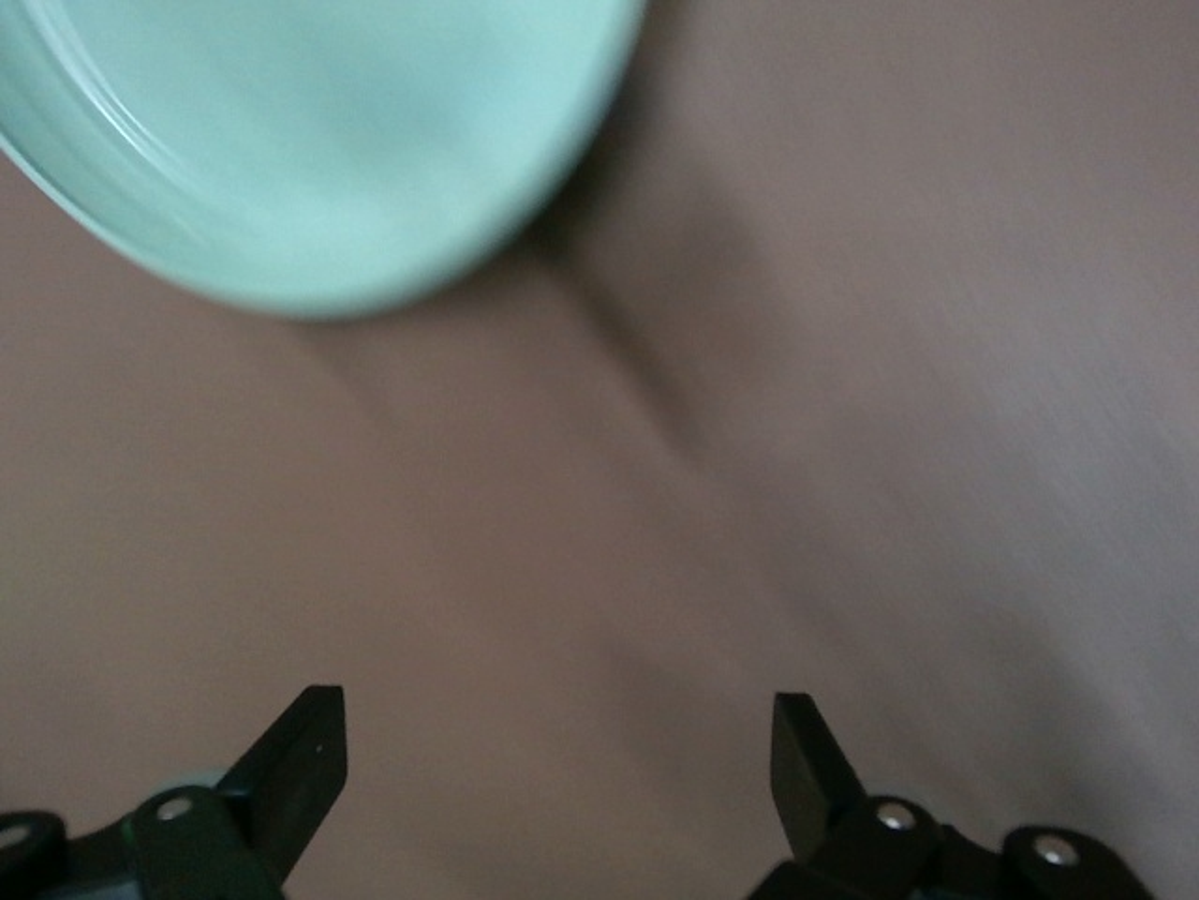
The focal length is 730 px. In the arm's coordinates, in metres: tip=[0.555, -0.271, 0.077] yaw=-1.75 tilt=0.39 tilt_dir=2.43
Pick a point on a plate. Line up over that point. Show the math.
Plate: at (338, 132)
Where the gripper would land: (625, 543)
Offset right in the picture ≈ -0.077 m
Offset up in the picture ≈ 0.125 m
Picture right, in the arm's axes = (cos(yaw), sin(yaw)) = (cos(-1.75), sin(-1.75)) = (-0.178, -0.984)
Picture up, in the arm's axes = (-sin(yaw), cos(yaw)) = (0.984, -0.178)
Move = offset right · picture right + offset up · picture up = -0.077 · (-0.178, -0.984) + 0.125 · (0.984, -0.178) = (0.137, 0.054) m
Target = tip + move = (0.555, -0.271) + (0.137, 0.054) = (0.692, -0.217) m
Length of the move = √(0.137² + 0.054²) = 0.147 m
Lined up before the move (within 0.02 m)? 0.147 ≥ 0.02, so no
